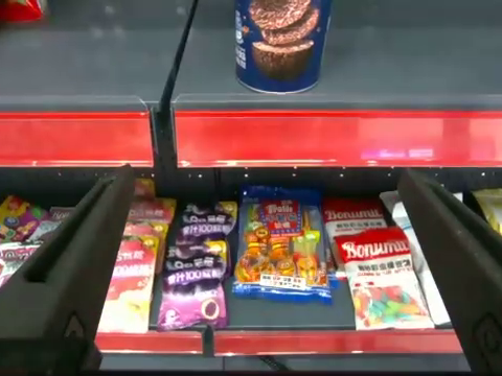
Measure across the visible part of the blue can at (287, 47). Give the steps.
True size ≈ 6.8 cm
Opposite edges: (235, 47), (323, 47)
Size in the image = 323 - 235 = 88 px
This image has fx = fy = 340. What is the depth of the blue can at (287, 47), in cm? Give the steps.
Distance from the camera = focal length × true size / size in the image = 340 × 6.8 / 88 = 26.3 cm
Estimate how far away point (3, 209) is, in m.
0.675
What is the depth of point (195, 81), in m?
0.289
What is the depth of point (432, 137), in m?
0.283
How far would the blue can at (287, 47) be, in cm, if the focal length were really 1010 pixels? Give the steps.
Distance from the camera = focal length × true size / size in the image = 1010 × 6.8 / 88 = 78.0 cm
